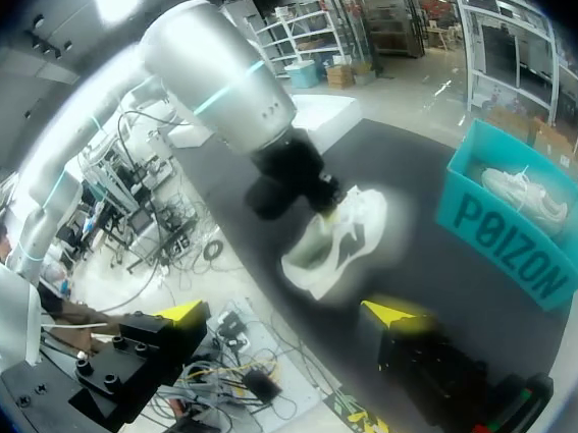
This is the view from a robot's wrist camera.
Work out how much farther pixel <303, 212> lies from the camera than pixel <169, 60> does. (Unit: centimeters) Tell me briefly. -> Estimated 44.4 cm.
Which one is closer up, pixel <220, 275> or pixel <141, 187>? Tell me briefly. -> Pixel <220, 275>.
Is the gap between the camera and pixel <354, 207> smaller than 30 cm? -> No.
